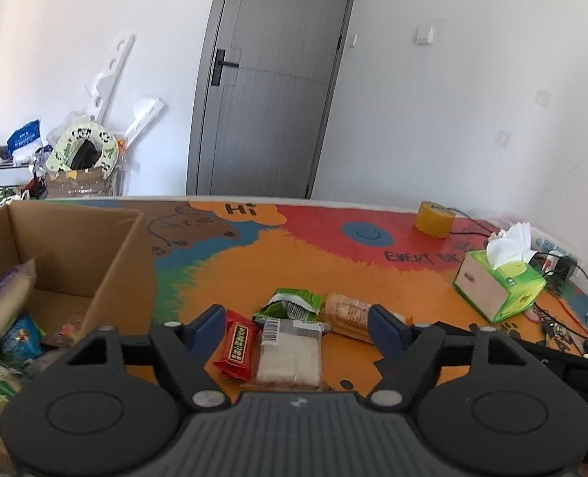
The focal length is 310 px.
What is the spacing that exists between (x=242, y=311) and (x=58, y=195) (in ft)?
5.14

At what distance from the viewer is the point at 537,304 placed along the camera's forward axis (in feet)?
1.26

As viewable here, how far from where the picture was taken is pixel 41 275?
213mm

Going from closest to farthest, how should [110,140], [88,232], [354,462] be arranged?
[354,462]
[88,232]
[110,140]

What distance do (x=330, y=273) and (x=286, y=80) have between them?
165.4 cm

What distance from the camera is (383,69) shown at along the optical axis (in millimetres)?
1288

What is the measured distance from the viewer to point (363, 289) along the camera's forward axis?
0.36 metres

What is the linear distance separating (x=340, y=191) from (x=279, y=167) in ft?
1.58

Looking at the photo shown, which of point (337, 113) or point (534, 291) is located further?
point (337, 113)

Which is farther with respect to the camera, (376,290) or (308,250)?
(308,250)

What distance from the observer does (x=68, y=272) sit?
218 millimetres

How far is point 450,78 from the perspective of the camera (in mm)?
900

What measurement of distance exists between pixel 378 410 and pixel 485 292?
14.34 inches

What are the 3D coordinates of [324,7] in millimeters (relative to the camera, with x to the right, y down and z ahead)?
(187, -1444, 1479)

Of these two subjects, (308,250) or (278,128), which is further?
(278,128)

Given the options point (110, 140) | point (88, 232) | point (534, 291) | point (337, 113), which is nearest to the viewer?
point (88, 232)

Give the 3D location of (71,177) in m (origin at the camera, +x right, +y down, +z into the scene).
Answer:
(-1.143, -0.311, 1.231)

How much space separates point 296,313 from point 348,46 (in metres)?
1.84

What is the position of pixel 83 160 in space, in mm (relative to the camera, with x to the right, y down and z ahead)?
(-1104, -406, 1271)

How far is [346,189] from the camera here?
5.423 feet

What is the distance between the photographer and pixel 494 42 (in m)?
0.68

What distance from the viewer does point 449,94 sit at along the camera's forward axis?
0.92 metres

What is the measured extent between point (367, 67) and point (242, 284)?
1532 mm
